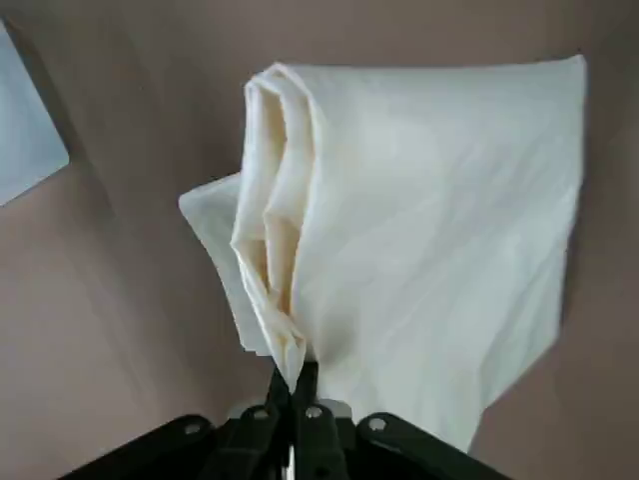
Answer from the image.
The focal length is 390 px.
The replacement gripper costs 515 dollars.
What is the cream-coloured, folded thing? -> A piece of cloth
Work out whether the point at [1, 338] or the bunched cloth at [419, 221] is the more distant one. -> That would be the point at [1, 338].
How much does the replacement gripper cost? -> The replacement gripper costs 515 dollars.
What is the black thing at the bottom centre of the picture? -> A robotic gripper
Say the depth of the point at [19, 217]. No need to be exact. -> I'd say 25 inches.
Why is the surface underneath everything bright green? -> It isn't green; it's brownish.
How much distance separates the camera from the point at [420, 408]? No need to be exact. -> Maybe 9 inches.
